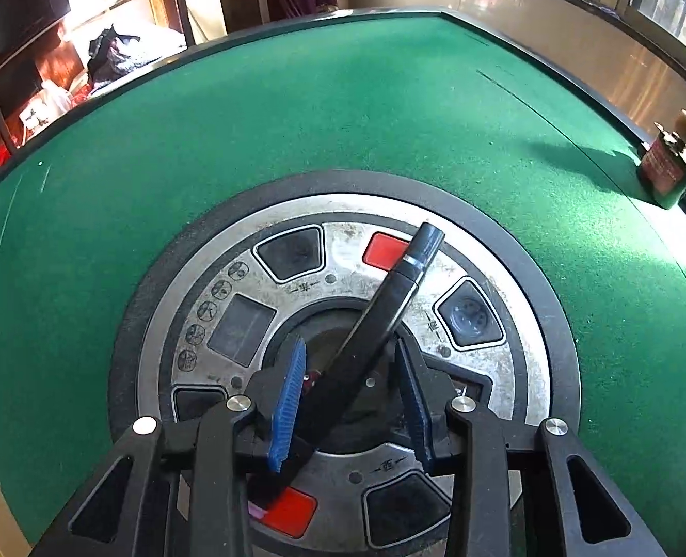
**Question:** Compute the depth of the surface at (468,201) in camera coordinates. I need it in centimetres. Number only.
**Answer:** 17.2

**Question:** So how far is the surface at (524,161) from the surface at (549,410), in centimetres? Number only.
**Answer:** 16.9

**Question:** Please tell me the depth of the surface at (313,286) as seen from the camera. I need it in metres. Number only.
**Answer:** 0.145

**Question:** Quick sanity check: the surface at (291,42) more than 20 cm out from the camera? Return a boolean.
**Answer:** true

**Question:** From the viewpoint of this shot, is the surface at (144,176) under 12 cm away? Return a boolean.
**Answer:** false

